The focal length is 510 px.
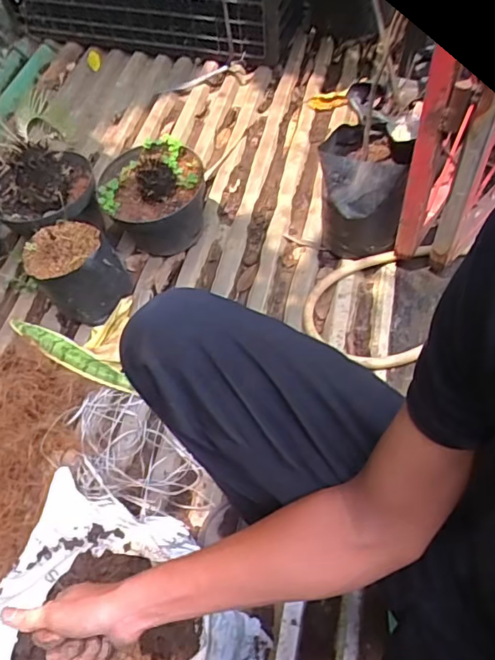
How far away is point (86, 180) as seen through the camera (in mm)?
1075

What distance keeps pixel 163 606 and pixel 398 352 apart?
571mm

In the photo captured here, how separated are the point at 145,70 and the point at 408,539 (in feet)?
4.942

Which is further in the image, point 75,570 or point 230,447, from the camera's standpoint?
point 75,570

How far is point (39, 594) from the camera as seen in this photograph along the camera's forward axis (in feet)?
2.365

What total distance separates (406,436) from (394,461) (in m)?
0.024

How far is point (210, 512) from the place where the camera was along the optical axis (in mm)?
790

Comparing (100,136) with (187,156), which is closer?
(187,156)

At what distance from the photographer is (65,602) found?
0.509 metres

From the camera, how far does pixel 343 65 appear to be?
1.376 metres

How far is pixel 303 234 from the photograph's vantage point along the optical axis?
1.092 m

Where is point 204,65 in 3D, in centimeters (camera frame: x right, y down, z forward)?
(-11.9, -72.6, 140.7)

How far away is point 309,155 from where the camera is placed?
1.231 meters

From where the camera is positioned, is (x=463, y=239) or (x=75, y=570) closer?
(x=75, y=570)

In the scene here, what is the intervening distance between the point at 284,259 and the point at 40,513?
2.128ft

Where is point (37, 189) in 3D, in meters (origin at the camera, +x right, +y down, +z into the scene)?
(-0.404, -0.271, 0.984)

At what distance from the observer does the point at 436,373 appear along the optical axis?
34.5cm

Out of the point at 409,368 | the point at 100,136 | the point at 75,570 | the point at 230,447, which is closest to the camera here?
the point at 230,447

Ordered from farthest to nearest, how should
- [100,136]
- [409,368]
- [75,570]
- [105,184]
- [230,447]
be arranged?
[100,136] → [105,184] → [409,368] → [75,570] → [230,447]

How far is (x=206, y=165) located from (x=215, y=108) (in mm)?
227

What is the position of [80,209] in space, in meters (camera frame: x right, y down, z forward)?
(-0.350, -0.254, 1.076)

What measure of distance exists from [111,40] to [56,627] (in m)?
1.562

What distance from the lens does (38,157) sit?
97.2 cm
